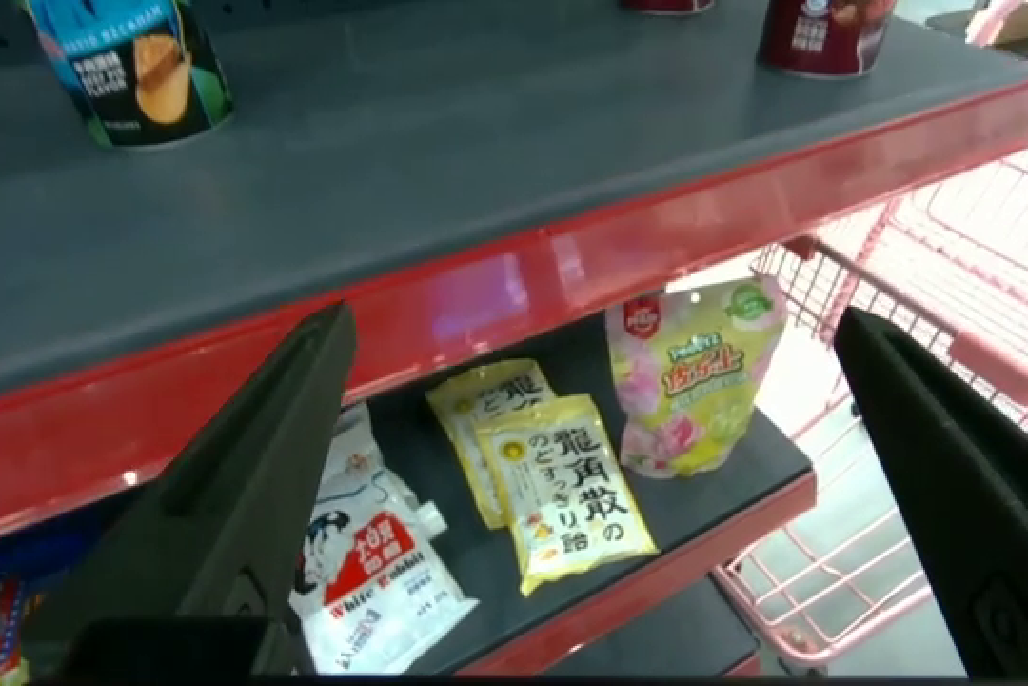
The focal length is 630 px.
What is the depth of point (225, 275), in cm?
22.1
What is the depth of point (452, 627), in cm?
53.5
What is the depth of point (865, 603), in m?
1.06
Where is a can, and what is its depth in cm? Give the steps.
Location: (823, 35)
Edges: (762, 39), (882, 39)
Size in the image = 882 − 762 = 120 px
Real size ≈ 6.2 cm
Distance from the camera = focal length × real size ÷ size in the image = 630 × 6.2 ÷ 120 = 32.5 cm
